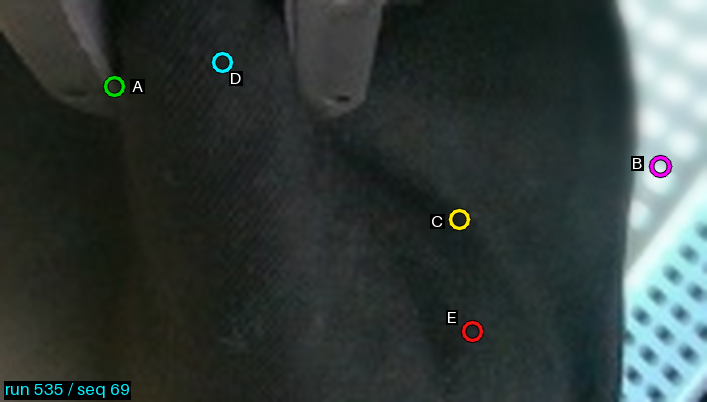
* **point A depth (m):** 0.09
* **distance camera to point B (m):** 0.32
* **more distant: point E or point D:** point E
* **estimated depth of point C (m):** 0.11
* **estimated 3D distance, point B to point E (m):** 0.23
